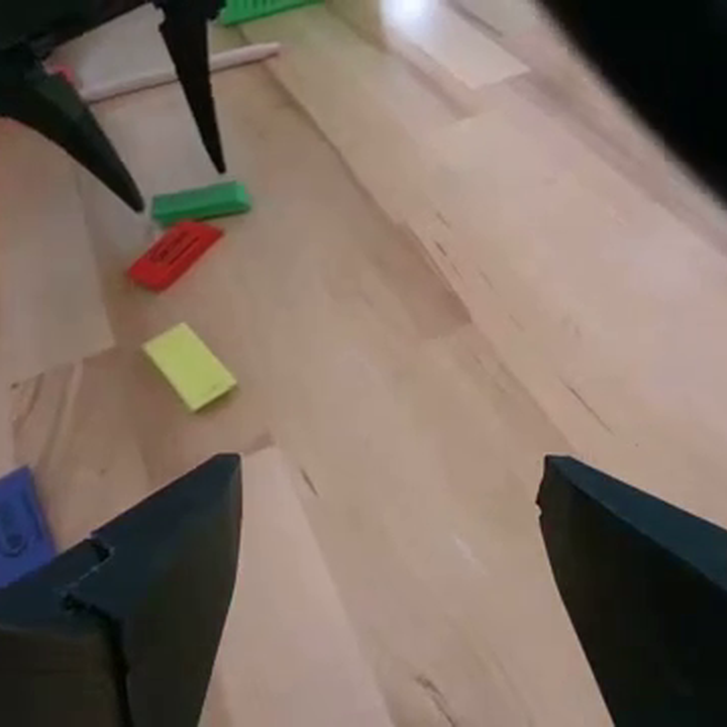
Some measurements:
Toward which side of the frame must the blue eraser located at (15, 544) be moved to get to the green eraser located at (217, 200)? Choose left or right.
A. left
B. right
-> B
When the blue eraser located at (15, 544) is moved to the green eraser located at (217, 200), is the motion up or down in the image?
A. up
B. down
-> A
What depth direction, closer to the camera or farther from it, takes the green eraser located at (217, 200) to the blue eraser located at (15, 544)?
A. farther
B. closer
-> B
